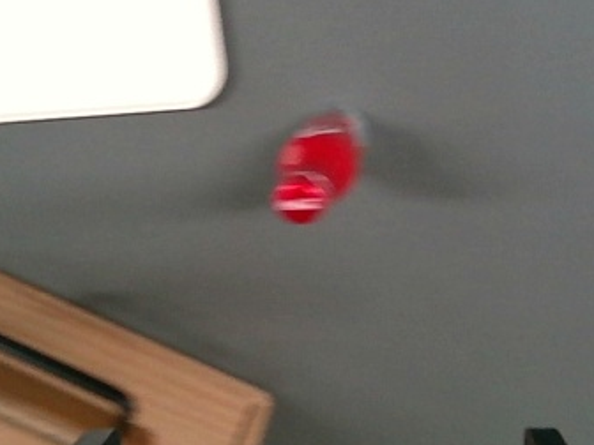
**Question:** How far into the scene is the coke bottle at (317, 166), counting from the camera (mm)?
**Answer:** ~427 millimeters

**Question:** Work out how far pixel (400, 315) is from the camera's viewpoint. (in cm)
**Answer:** ~60.8 centimeters

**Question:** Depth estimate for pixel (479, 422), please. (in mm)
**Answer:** ~634 millimeters

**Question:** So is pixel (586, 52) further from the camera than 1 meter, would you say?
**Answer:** no

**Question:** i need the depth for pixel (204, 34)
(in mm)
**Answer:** ~546 millimeters

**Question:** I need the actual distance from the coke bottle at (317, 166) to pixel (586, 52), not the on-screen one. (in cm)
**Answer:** ~24.9 centimeters

